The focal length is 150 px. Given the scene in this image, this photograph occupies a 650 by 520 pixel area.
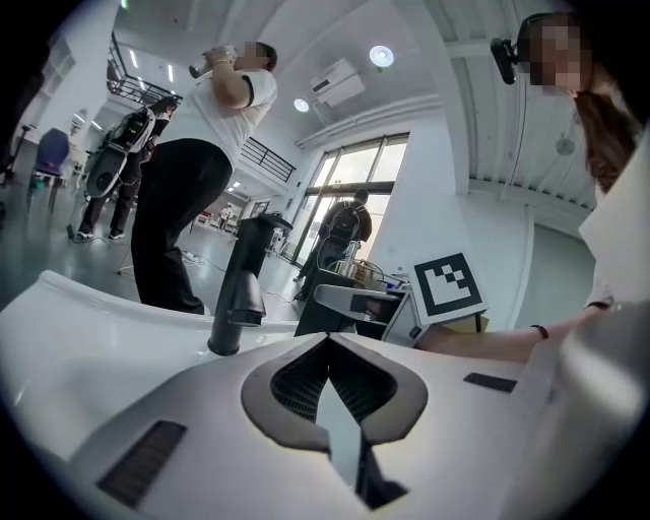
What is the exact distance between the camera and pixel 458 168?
4.627 ft

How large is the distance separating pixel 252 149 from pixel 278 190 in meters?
1.786

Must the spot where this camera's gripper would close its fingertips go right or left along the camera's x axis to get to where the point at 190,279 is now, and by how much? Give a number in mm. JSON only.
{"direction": "left", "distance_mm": 1200}

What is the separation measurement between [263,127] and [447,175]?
19.423 feet

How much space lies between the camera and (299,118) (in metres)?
4.379

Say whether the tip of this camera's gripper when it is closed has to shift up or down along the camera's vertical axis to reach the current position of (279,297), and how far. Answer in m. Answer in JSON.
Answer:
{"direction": "down", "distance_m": 0.400}

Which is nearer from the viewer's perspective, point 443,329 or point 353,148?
point 443,329

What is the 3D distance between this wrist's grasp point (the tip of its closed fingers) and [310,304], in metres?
0.107

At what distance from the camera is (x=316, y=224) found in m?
4.275

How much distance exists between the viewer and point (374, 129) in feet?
11.098

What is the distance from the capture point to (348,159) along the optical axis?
424.7 centimetres

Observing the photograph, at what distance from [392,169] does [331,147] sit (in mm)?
2866

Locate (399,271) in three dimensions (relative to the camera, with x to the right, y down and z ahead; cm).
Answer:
(95.2, 17.7, 189.3)

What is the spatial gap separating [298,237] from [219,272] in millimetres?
3313

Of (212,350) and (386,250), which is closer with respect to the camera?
(212,350)

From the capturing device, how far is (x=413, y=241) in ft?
7.250

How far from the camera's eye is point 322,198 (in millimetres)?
4493

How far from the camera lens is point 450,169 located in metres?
1.952

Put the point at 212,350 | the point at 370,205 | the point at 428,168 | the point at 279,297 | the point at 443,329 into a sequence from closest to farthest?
1. the point at 443,329
2. the point at 212,350
3. the point at 279,297
4. the point at 428,168
5. the point at 370,205

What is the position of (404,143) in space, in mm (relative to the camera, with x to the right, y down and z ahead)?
(1929, -2838, 3041)

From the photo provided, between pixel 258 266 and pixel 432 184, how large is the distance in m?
2.997

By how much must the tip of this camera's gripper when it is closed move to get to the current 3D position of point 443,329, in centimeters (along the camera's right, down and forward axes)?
(10.1, 1.4, 0.6)

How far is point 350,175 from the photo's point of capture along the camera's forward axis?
3.974 meters

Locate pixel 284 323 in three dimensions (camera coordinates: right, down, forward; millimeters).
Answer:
(-87, 137, 302)

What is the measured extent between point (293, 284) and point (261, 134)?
5.590 meters

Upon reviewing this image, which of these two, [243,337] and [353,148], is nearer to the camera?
[243,337]

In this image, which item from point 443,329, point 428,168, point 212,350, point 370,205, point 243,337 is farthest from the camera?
point 370,205
